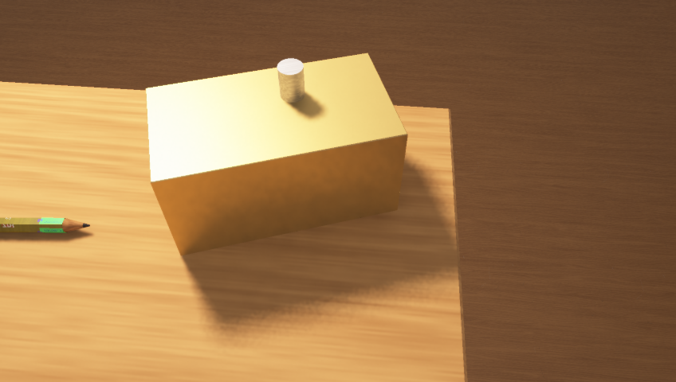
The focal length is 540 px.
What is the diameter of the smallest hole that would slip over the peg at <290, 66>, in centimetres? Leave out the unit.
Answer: 1.5
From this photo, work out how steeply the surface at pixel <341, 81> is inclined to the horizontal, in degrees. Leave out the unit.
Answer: 0
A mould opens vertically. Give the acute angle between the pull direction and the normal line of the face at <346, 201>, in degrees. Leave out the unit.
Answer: 90
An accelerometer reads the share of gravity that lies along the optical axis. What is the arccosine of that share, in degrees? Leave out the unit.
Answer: 40
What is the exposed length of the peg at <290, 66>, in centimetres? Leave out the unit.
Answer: 2.1
